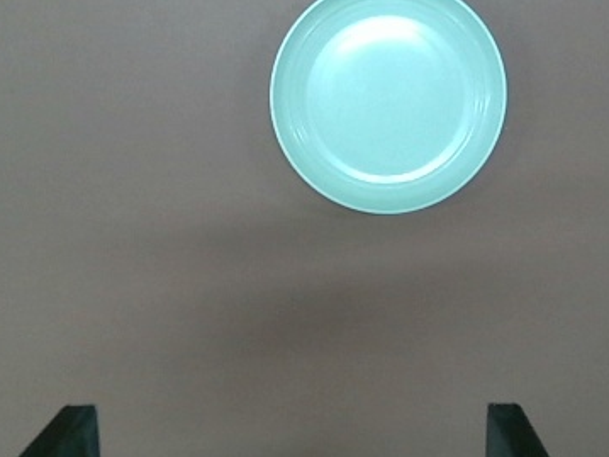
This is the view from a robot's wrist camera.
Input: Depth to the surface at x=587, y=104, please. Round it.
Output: 0.56 m
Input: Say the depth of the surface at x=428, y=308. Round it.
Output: 0.60 m
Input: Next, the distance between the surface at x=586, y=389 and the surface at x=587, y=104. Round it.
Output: 0.26 m
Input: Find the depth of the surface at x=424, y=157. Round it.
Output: 0.57 m
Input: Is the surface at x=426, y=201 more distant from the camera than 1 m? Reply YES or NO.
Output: NO
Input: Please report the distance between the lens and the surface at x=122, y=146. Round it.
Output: 0.58 m
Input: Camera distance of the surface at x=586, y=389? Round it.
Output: 0.61 m
